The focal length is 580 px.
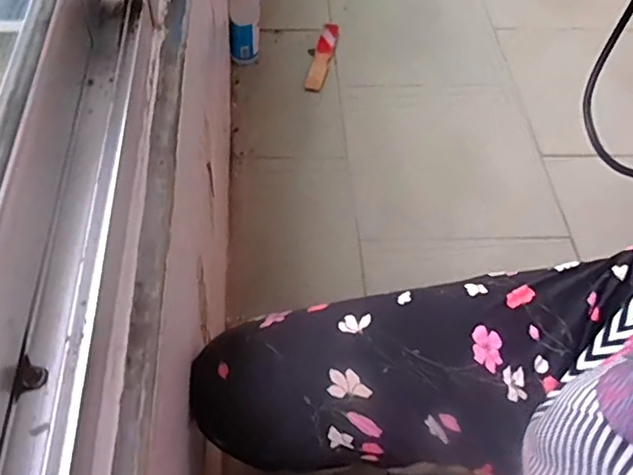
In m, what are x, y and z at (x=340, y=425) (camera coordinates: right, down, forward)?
(0.018, 0.147, 0.465)

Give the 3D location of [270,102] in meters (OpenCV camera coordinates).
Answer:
(-0.099, -0.294, 1.229)

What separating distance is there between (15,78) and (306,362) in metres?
0.289

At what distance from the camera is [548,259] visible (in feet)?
3.540

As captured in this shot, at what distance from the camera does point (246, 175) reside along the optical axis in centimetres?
112.1

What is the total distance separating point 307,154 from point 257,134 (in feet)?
0.366

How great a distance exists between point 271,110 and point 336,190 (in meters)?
0.238

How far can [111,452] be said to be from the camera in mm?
296

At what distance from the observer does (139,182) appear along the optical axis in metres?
0.382

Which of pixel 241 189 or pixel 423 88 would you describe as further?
pixel 423 88

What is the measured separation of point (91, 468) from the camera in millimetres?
290

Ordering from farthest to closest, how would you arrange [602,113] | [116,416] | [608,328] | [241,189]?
[602,113] > [241,189] > [608,328] > [116,416]

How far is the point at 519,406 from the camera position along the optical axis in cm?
46.6

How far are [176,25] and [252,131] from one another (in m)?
0.709

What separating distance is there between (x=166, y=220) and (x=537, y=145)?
1.088 meters

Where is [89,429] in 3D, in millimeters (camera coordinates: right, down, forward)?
(-118, 99, 297)

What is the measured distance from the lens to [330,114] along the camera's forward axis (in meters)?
1.228

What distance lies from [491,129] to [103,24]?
3.345 feet

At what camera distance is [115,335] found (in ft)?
1.058

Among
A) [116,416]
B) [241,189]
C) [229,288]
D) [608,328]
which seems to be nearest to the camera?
[116,416]

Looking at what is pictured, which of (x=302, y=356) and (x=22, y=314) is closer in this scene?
(x=22, y=314)

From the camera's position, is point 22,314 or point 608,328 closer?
point 22,314

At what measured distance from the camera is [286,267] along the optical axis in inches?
40.56
